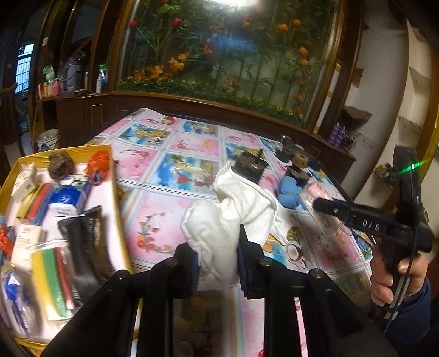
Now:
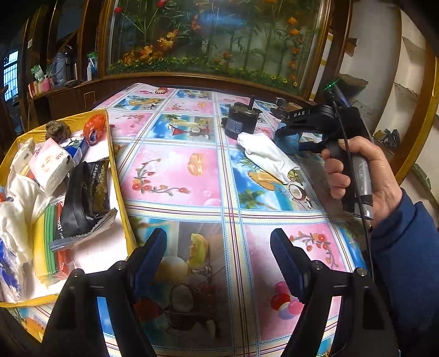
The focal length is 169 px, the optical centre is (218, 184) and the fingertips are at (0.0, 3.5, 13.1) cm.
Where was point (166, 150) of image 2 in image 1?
[170, 202]
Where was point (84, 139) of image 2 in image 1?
[87, 180]
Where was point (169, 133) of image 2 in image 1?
[173, 180]
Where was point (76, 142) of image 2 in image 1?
[79, 183]
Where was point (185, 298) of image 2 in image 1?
[186, 350]
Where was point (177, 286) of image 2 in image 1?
[180, 341]
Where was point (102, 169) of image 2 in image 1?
[97, 222]
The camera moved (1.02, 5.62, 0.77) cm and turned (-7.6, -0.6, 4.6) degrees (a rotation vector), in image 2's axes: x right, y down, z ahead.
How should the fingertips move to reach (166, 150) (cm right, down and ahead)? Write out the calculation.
Match in image 1: (170, 202)
Lens distortion: too large to triangulate
Depth by eye ~ 26.2 cm
Right of the camera ~ -8.6 cm
Down from the camera ~ -5.7 cm
From the fingertips = (right, down, depth) - fingertips = (-8.6, -5.7, 26.2) - (0.0, 3.5, 13.1) = (-8.6, -9.2, 13.1) cm
If I closed now, would that point be between the fingertips? no
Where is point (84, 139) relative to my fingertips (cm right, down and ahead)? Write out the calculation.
Match in image 1: (87, 180)
Lens distortion: too large to triangulate
Depth by eye ~ 20.3 cm
Right of the camera ~ -22.0 cm
Down from the camera ~ -7.4 cm
From the fingertips = (right, down, depth) - fingertips = (-22.0, -7.4, 20.3) - (0.0, 3.5, 13.1) = (-22.0, -10.9, 7.2) cm
If I closed now, would that point be between the fingertips? no
